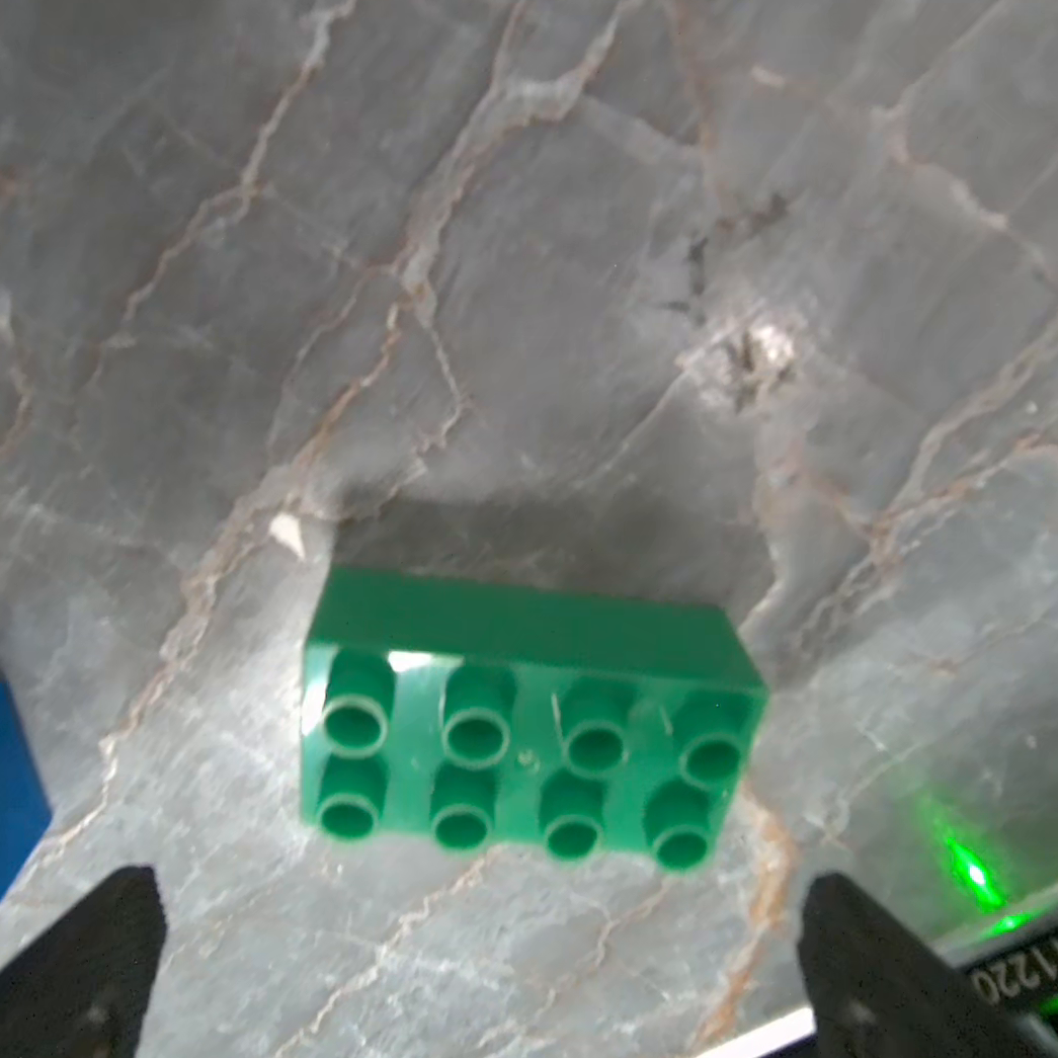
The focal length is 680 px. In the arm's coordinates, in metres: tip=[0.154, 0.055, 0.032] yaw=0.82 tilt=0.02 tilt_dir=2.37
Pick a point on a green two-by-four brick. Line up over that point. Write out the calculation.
Green two-by-four brick: at (529, 738)
Going straight down, the gripper lands at: (495, 839)
Offset right in the picture ≈ 0.004 m
Offset up in the picture ≈ 0.019 m
Picture right, in the arm's axes = (cos(yaw), sin(yaw)) = (cos(0.82), sin(0.82)) = (0.682, 0.731)
Picture up, in the arm's axes = (-sin(yaw), cos(yaw)) = (-0.731, 0.682)
Move = offset right × picture right + offset up × picture up = 0.004 × (0.682, 0.731) + 0.019 × (-0.731, 0.682) = (-0.011, 0.016) m
Target = tip + move = (0.154, 0.055) + (-0.011, 0.016) = (0.143, 0.071) m
Distance to move = √((-0.011)² + 0.016²) = 0.019 m
Lined up before the move (within 0.02 m)? 0.019 < 0.02, so yes
